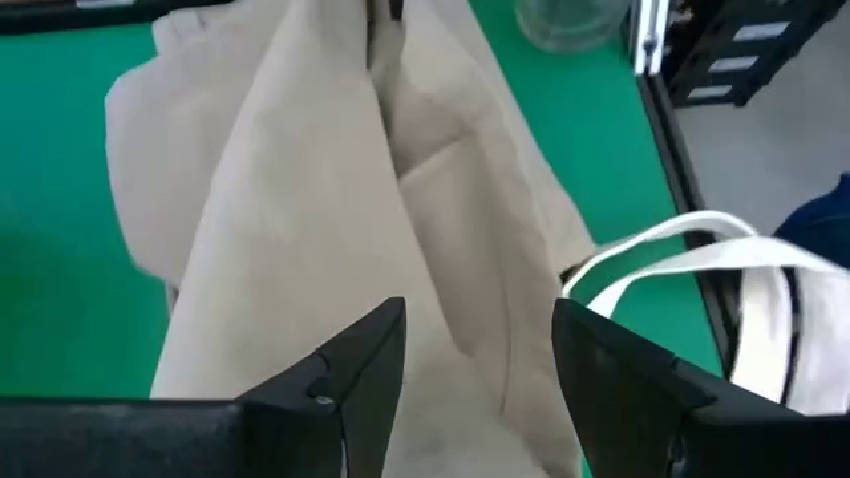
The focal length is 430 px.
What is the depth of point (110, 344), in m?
0.272
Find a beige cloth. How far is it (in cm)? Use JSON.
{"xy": [335, 185], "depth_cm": 20.4}
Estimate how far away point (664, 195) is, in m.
0.288
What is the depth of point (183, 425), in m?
0.036
